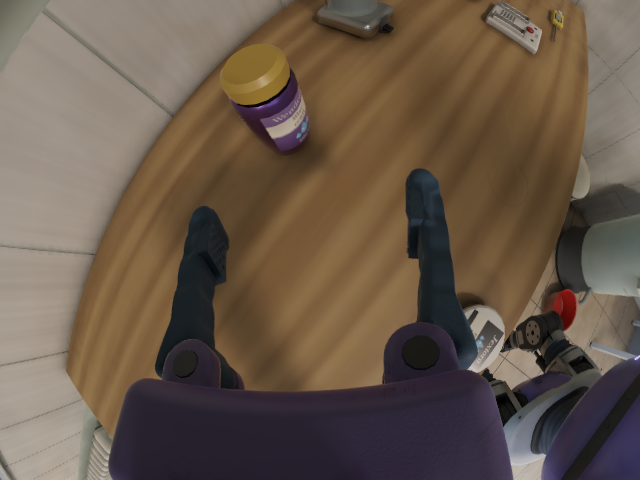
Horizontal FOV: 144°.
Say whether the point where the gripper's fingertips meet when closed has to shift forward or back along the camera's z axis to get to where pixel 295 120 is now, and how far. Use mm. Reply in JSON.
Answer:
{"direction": "forward", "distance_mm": 72}

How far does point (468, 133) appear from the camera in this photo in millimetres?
239

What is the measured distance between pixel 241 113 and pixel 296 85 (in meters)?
0.050

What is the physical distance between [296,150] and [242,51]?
0.120 meters

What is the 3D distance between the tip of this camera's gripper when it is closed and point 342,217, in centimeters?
11.8

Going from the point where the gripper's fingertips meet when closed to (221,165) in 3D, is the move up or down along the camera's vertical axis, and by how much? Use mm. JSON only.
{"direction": "up", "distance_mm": 69}

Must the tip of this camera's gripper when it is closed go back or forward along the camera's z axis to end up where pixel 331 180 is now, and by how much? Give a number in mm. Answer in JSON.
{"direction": "forward", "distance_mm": 120}

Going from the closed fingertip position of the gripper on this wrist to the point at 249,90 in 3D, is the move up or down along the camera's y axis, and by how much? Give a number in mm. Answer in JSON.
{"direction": "up", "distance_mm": 86}

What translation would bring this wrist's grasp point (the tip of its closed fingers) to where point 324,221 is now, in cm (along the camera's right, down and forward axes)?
(1.0, -0.1, 11.7)

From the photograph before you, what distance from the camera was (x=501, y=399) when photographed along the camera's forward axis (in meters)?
0.480

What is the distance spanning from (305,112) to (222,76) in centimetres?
8.9

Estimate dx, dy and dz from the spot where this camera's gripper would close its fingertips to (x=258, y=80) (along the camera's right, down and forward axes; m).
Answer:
(-0.037, -0.092, 0.013)

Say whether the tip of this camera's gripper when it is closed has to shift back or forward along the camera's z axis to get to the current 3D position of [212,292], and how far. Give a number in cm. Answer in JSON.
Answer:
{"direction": "back", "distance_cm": 2.9}

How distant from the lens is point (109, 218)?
0.970 feet

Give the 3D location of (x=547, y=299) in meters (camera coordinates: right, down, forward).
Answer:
(1.178, 0.308, 0.921)

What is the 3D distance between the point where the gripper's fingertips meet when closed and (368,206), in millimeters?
125

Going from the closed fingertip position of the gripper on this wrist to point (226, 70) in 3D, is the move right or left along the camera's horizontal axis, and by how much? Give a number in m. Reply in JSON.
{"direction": "left", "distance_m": 0.064}

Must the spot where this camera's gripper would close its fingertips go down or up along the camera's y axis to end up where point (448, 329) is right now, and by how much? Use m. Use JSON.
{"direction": "down", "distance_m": 0.041}

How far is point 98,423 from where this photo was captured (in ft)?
1.601

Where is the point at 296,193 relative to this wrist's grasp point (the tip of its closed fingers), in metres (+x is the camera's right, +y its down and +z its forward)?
(-0.019, -0.030, 0.123)
